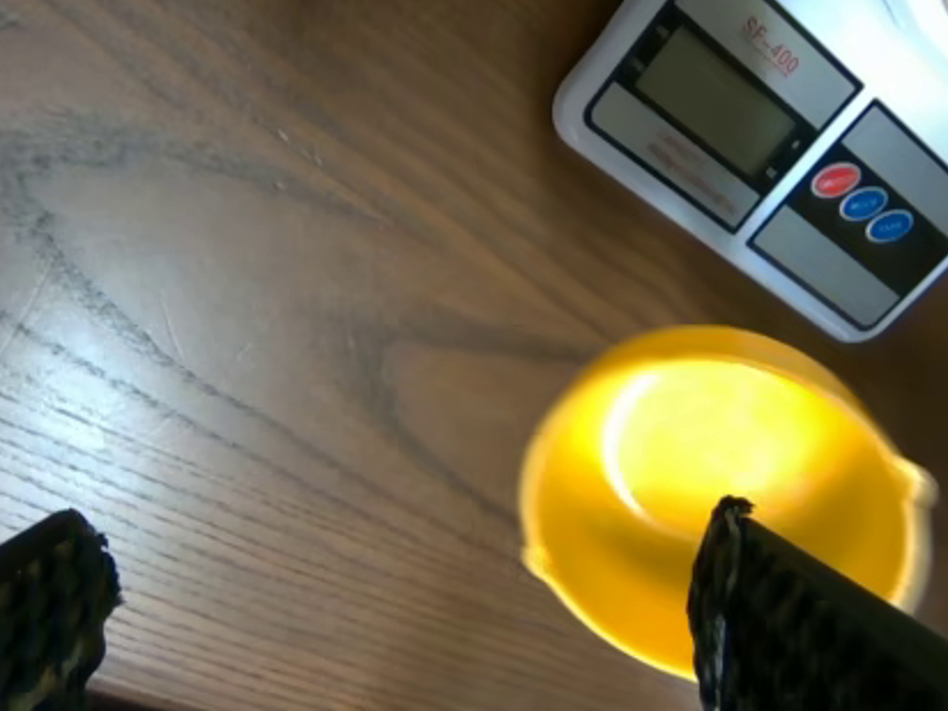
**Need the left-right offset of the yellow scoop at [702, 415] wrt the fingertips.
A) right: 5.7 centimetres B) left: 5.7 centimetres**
A) right: 5.7 centimetres

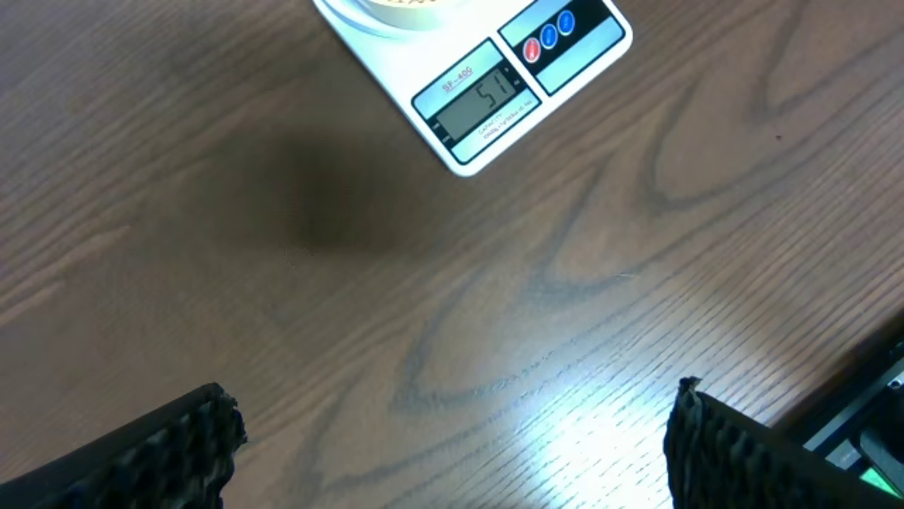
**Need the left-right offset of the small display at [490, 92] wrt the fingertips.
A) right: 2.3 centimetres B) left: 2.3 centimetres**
A) right: 2.3 centimetres

